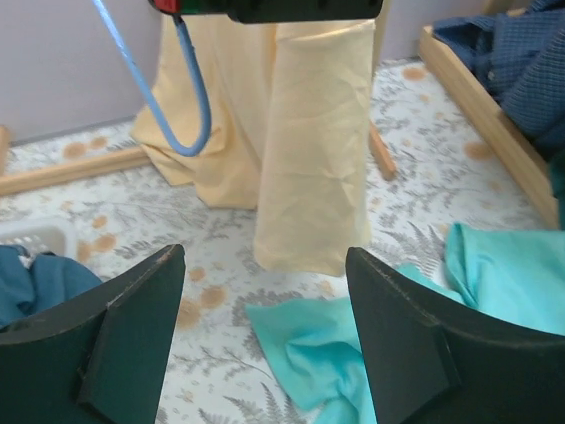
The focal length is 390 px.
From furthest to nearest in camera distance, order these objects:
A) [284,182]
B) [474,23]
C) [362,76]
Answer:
[474,23] → [284,182] → [362,76]

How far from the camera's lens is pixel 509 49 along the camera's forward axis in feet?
1.96

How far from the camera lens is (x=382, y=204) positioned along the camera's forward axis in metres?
0.56

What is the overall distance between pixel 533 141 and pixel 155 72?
0.59 metres

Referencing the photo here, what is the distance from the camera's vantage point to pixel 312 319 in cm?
40.8

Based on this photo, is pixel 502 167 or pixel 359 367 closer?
pixel 359 367

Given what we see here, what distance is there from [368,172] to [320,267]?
0.30m

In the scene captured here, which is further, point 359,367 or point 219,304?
point 219,304

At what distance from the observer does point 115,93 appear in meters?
0.66

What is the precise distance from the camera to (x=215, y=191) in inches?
22.19

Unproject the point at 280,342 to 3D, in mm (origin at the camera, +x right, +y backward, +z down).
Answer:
(-3, -442, 147)

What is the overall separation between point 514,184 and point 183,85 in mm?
502

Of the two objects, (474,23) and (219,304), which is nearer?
(219,304)

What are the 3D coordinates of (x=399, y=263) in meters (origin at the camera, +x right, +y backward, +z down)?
(0.150, -0.511, 0.066)

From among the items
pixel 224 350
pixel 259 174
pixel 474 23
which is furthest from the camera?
pixel 474 23

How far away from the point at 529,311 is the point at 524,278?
0.134ft

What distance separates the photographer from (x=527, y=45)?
0.59 metres

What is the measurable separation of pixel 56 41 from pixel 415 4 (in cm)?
59.3

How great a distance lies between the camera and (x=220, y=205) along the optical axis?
560 mm

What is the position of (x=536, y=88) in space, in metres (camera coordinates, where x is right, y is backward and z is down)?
(0.307, -0.479, -0.149)

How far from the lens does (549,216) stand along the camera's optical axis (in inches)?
20.59

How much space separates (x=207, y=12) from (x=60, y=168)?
0.60 m

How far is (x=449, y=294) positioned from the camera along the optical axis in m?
0.46
